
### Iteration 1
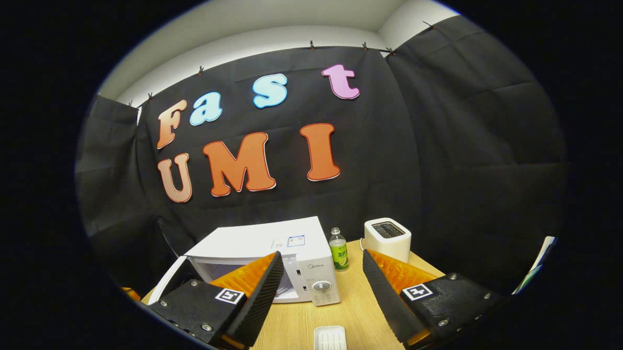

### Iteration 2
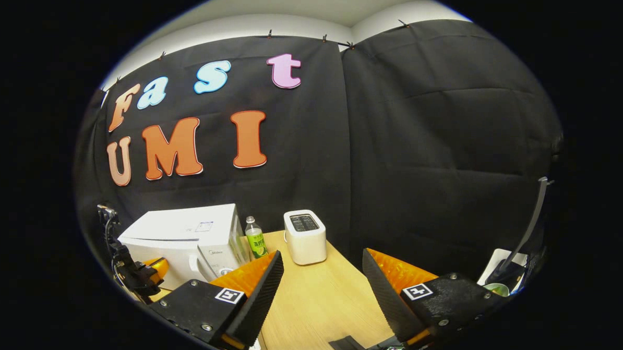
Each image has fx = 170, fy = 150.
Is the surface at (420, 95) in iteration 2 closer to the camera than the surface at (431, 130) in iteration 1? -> Yep.
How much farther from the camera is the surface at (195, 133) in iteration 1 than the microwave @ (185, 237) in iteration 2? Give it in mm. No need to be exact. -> 446 mm.
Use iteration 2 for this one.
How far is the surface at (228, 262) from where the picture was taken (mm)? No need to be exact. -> Around 330 mm.
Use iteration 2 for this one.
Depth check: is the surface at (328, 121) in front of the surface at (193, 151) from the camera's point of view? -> Nope.
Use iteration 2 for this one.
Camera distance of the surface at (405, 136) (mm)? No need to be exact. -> Around 682 mm.
